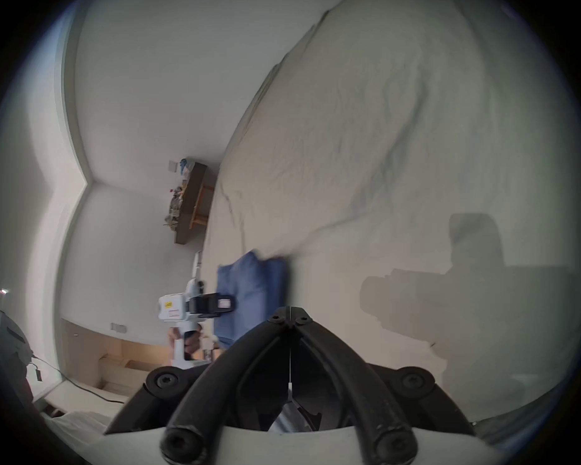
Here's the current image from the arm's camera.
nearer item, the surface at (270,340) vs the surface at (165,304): The surface at (270,340).
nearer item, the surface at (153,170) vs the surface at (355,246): The surface at (355,246).
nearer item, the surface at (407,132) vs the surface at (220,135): The surface at (407,132).
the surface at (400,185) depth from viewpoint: 6.4 inches.
